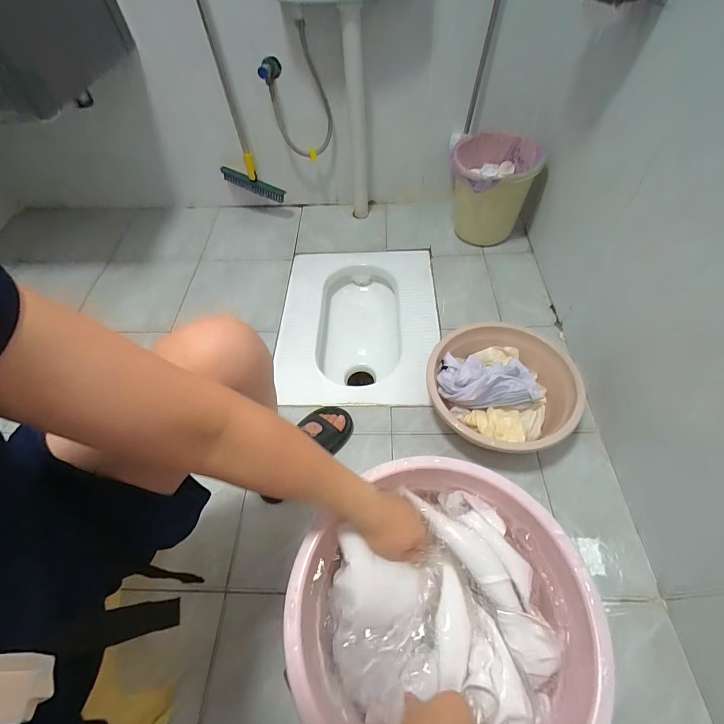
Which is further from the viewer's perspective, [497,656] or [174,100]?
[174,100]

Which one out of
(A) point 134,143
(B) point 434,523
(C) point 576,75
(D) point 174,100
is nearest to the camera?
(B) point 434,523

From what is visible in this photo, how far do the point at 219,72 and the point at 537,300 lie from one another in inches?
41.19

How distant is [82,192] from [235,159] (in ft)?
1.968

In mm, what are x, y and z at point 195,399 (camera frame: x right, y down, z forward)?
(-126, 29, 277)

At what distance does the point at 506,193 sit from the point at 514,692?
1110mm

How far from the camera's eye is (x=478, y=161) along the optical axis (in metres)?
1.186

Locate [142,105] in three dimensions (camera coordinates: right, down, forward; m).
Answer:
(-0.661, -0.773, 1.101)

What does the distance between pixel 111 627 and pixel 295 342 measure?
1.084 meters

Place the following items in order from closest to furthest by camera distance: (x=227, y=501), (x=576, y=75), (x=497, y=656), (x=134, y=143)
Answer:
(x=497, y=656)
(x=227, y=501)
(x=576, y=75)
(x=134, y=143)

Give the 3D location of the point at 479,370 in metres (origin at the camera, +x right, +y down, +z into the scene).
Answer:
(0.256, 0.019, 0.799)

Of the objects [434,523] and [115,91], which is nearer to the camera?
[434,523]

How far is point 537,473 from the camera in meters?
0.737

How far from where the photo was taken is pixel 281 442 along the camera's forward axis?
1.082 ft

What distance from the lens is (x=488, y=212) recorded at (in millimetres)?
1140

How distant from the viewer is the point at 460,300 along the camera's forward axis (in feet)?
3.712

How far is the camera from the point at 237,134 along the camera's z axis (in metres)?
1.084

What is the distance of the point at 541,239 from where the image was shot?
1.143 metres

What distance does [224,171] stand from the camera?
1.230m

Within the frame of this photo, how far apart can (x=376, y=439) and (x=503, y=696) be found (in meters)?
0.503

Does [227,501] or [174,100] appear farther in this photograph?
[174,100]

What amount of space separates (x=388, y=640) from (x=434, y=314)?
92.0cm

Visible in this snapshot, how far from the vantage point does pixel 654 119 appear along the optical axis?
784 millimetres
